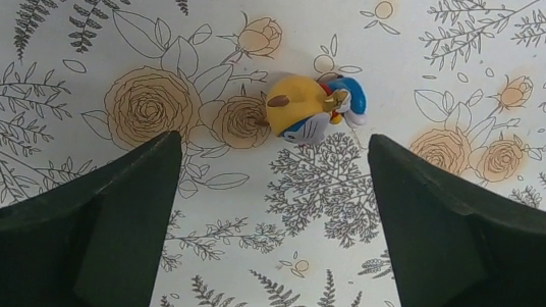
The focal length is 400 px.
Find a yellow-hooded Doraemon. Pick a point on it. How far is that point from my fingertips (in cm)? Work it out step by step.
Where the fingertips would meet: pixel (273, 143), depth ≈ 14.9 cm
Yellow-hooded Doraemon: pixel (304, 104), depth ≈ 15.7 cm
Ahead = object depth − fingertip depth = 15.7 − 14.9 = 0.8 cm
Right of the fingertips ≈ 1.2 cm
Down from the fingertips ≈ -1.4 cm
Distance = √(ahead² + right² + down²) = √(0.8² + 1.2² + (-1.4)²) = 2.0 cm
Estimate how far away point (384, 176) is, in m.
0.129
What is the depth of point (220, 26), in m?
0.169
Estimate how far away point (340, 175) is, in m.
0.203
